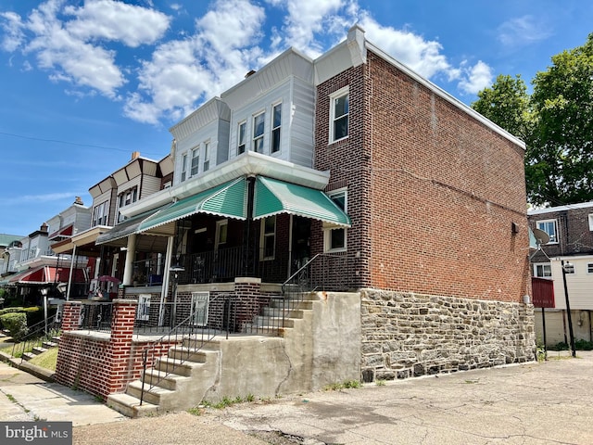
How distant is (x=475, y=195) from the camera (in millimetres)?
16578

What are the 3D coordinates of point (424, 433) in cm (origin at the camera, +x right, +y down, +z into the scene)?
(195, 320, 696)

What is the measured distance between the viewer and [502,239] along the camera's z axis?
693 inches

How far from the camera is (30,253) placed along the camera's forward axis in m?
44.5

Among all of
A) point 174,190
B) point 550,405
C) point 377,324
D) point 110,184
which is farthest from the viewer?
point 110,184

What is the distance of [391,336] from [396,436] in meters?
5.63

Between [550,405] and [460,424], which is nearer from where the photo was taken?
[460,424]

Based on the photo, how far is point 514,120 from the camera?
123 ft

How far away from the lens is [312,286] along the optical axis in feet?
42.2

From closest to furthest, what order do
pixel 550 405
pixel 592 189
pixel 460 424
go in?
pixel 460 424
pixel 550 405
pixel 592 189

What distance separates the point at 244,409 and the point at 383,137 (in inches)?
330

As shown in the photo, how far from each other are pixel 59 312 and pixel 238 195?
14.4 meters

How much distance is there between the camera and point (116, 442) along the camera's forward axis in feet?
20.5

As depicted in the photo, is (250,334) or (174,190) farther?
(174,190)

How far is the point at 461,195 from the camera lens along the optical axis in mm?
15914

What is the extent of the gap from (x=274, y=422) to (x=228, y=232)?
1070 centimetres

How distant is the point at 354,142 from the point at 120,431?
922 centimetres

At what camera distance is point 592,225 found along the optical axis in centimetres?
2891

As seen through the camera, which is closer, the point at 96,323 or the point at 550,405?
the point at 550,405

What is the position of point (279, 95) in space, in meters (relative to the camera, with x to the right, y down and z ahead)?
(-0.56, -4.15, 14.92)

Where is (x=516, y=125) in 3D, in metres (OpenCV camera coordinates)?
(18.12, -7.97, 37.75)

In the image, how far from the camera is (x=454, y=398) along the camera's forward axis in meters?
10.0

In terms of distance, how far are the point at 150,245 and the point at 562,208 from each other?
26.8 metres
